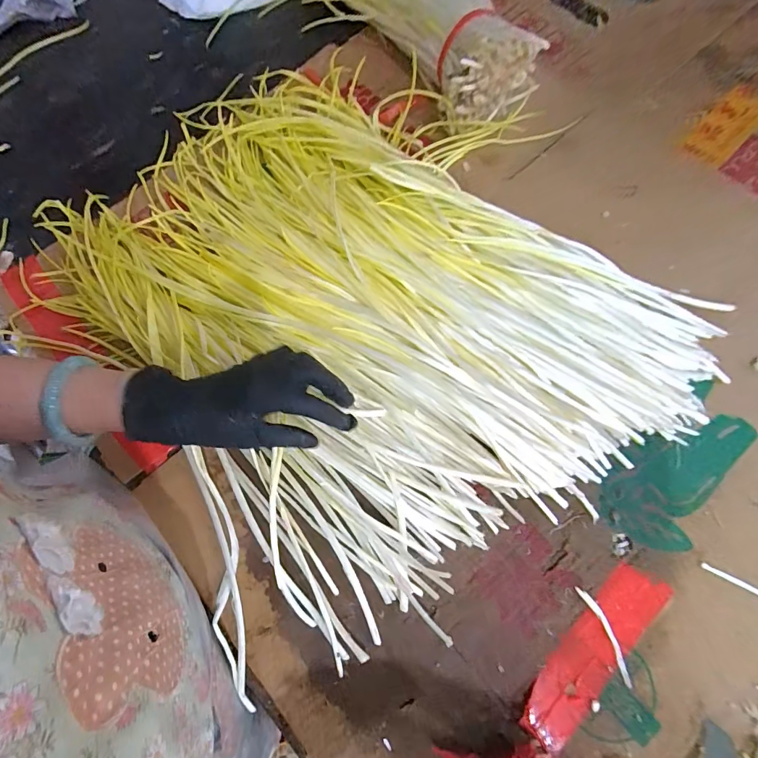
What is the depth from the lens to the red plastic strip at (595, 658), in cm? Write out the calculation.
Opposite edges: (647, 575), (533, 737)
True size across the line of sight ≈ 16.4 cm
Size in pixels = √((647 − 533)² + (737 − 575)²) = 198 px
Focal length ≈ 410 px
Distance = focal length × true size ÷ size in pixels = 410 × 16.4 ÷ 198 = 34.0 cm
